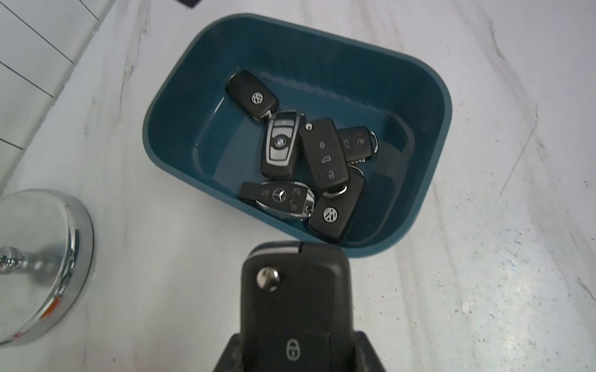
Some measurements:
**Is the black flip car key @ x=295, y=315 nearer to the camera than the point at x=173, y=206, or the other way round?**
The black flip car key @ x=295, y=315, I think.

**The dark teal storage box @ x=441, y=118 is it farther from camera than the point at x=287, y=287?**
yes

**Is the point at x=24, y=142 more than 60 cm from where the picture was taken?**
no

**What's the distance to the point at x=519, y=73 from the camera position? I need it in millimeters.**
276 mm or so.

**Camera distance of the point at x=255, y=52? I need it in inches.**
About 11.9 in from the camera.

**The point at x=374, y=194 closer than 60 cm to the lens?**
yes

